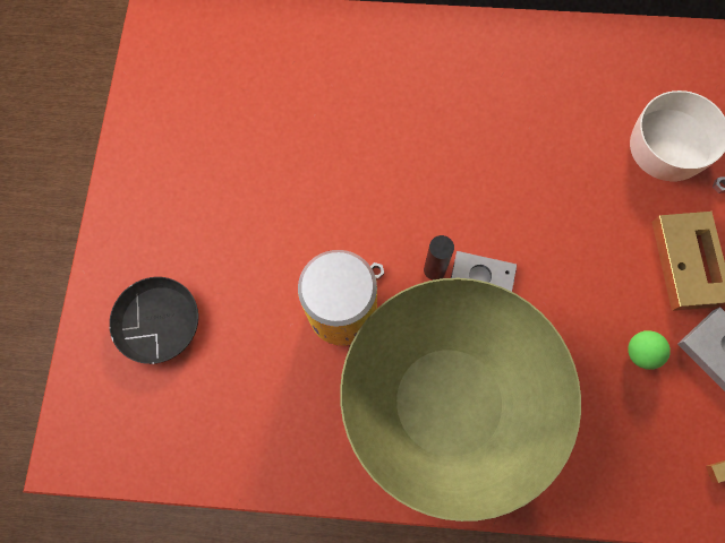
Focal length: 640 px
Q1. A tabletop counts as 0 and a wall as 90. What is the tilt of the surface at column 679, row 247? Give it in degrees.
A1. 0 deg

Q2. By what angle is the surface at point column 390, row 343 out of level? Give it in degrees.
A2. 53 deg

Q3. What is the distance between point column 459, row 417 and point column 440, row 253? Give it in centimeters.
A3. 17.3 centimeters

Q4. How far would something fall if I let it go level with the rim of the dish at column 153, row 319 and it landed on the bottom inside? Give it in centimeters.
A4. 1.5 centimeters

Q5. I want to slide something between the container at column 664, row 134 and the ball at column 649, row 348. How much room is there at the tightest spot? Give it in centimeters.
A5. 18.3 centimeters

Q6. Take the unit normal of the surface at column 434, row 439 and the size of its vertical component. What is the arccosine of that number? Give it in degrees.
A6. 0 deg

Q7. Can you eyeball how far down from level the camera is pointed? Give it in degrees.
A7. 73 deg

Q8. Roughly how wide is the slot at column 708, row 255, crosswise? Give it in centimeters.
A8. 1.6 centimeters

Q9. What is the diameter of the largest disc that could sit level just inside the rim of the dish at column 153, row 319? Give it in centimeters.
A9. 9.2 centimeters

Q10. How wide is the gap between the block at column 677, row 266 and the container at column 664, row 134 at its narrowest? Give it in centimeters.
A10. 4.4 centimeters

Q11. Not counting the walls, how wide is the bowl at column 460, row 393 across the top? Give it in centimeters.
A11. 21.5 centimeters

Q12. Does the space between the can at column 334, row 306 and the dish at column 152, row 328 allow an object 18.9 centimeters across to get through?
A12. No

